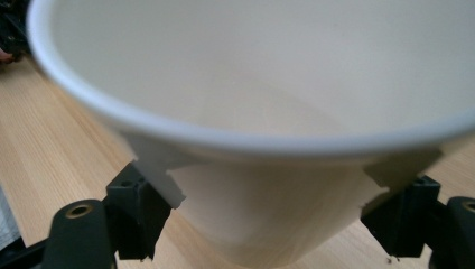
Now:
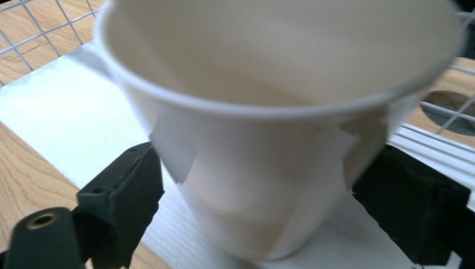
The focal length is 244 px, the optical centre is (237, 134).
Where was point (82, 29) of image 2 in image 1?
out of view
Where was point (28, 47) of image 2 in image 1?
out of view
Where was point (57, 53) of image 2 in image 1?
out of view
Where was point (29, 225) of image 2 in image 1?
on the gripper
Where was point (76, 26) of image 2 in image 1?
out of view
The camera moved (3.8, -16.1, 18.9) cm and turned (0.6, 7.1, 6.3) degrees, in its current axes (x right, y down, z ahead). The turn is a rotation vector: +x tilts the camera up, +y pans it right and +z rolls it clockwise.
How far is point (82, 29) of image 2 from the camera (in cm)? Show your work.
Match in image 1: out of view, so can't triangulate
Estimated depth ≈ 28.3 cm
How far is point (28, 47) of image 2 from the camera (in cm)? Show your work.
Match in image 1: out of view, so can't triangulate
Estimated depth ≈ 26.9 cm
